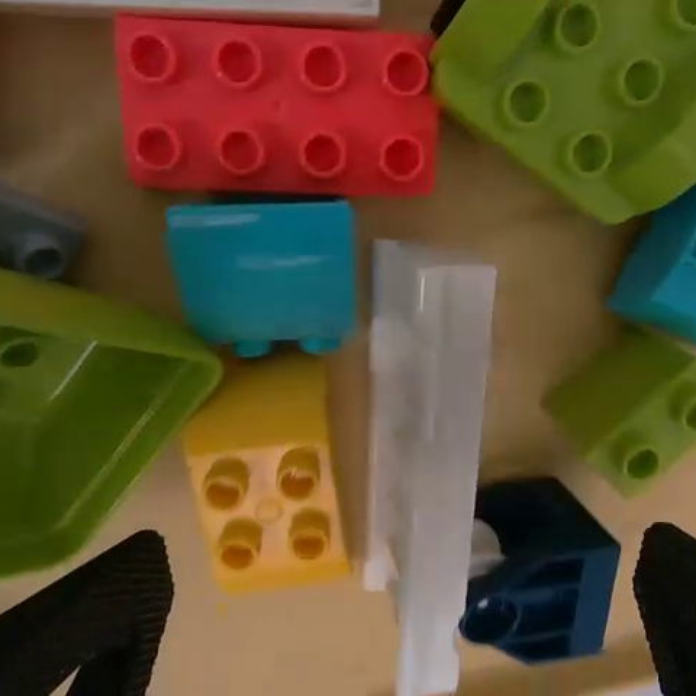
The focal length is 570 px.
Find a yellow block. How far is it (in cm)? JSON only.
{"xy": [255, 445], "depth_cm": 11.9}
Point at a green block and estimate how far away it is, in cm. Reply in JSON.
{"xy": [645, 399], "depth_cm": 12.4}
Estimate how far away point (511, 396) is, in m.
0.149
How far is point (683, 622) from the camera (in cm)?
8.0
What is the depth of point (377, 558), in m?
0.149
